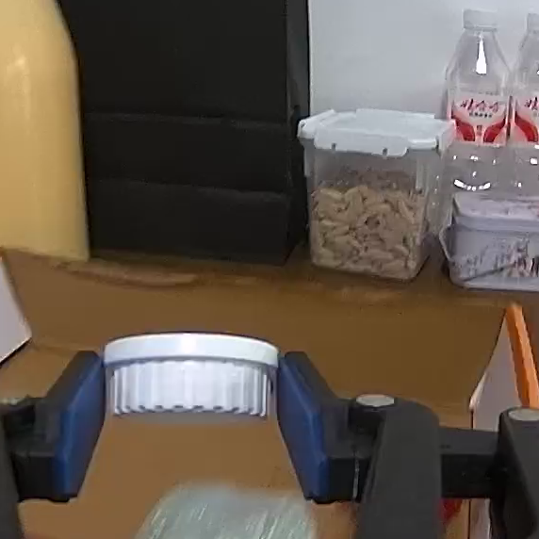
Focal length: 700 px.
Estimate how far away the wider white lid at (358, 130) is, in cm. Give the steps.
True span ≈ 12.7 cm
Opposite edges: (299, 126), (450, 138)
Span in the image = √((450 - 299)² + (138 - 126)²) = 151 px
Distance = focal length × true span / span in the image = 700 × 12.7 / 151 = 58.9 cm
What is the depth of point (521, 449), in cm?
7.9
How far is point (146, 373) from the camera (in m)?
0.128
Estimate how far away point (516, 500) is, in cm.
7.3
